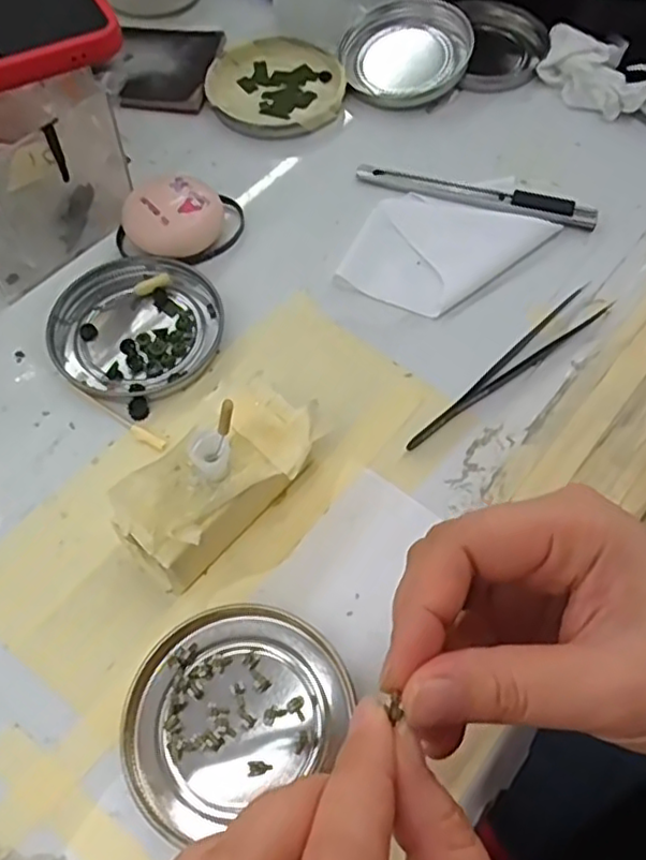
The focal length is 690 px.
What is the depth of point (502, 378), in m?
0.312
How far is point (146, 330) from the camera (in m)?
0.320
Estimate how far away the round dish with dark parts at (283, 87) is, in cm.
40.9
